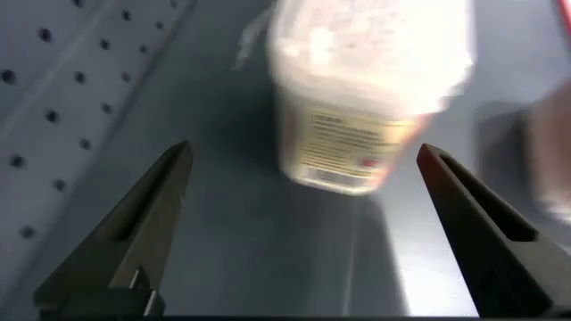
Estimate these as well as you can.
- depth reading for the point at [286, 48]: 0.10 m
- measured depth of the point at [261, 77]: 0.21 m
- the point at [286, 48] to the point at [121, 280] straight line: 0.09 m
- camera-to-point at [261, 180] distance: 0.17 m
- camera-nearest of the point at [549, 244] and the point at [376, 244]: the point at [549, 244]
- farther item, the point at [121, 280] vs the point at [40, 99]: the point at [40, 99]
